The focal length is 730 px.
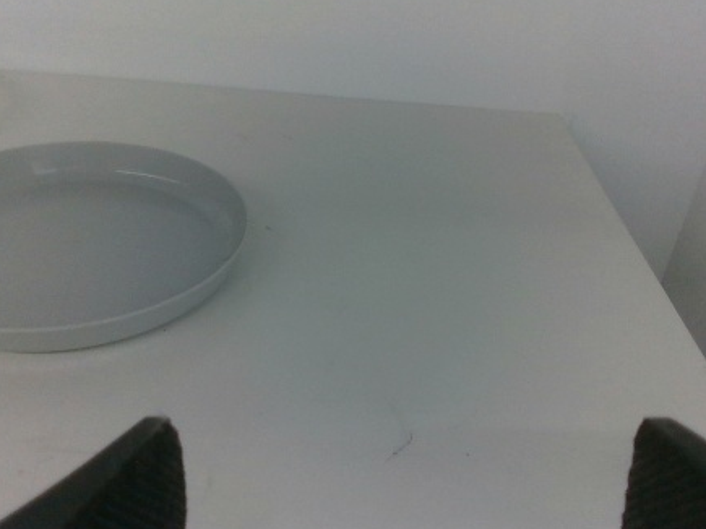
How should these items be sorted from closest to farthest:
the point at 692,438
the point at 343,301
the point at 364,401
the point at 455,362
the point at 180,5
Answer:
the point at 692,438 < the point at 364,401 < the point at 455,362 < the point at 343,301 < the point at 180,5

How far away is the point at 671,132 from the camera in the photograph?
2.114 feet

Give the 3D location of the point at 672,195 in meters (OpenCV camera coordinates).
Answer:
(0.298, -0.064, 0.680)

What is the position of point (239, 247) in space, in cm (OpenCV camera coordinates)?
(-5.9, -0.9, 38.3)

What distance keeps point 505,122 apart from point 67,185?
0.347 m

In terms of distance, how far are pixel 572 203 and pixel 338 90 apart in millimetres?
228

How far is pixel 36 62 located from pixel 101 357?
37.1cm

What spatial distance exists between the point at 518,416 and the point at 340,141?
0.286 meters

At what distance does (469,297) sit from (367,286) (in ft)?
0.184

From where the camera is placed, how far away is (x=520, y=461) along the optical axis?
30.5 cm

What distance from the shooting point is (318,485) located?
0.944 feet

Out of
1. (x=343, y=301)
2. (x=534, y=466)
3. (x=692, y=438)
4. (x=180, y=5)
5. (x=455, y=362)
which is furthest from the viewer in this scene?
(x=180, y=5)

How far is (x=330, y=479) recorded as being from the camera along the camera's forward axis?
0.291 metres

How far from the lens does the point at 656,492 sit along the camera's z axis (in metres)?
0.107

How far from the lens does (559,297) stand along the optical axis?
405mm

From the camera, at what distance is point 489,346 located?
0.365 meters

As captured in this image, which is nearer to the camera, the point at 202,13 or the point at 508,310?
the point at 508,310

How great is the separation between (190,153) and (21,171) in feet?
0.354

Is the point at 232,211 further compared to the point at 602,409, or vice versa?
the point at 232,211

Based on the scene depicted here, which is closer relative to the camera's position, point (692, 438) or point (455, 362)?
point (692, 438)

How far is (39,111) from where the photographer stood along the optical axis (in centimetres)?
54.7

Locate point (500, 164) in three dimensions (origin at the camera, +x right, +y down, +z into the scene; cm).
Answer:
(11.0, -7.4, 54.3)

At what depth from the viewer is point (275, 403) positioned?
323 millimetres
